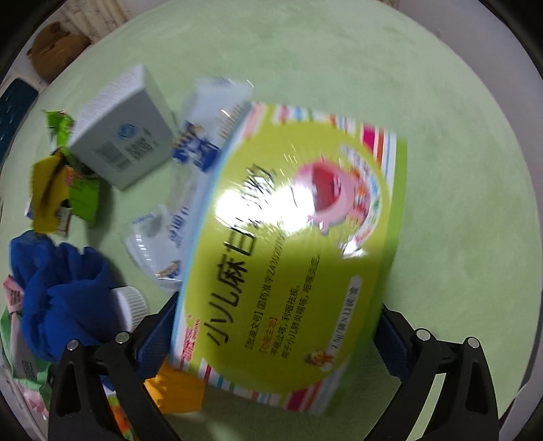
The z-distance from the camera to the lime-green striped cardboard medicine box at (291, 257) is 8 cm.
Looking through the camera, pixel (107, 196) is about 12 cm away.
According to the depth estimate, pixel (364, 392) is 8 cm from the camera.
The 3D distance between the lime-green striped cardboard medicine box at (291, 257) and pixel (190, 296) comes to 4 cm.
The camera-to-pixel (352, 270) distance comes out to 7 cm.
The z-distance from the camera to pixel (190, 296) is 8 cm.
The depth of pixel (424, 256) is 9 cm.
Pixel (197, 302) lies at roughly 8 cm from the camera.
